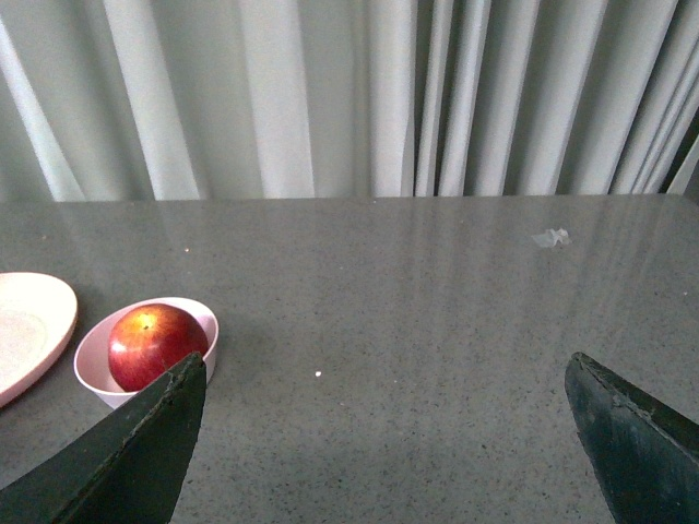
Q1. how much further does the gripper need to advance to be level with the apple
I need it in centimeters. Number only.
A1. 19.3

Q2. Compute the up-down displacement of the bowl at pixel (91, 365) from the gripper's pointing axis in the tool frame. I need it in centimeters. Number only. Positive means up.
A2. -19.8

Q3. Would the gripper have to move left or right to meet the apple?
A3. left

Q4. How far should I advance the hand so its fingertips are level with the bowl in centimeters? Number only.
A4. 21.2

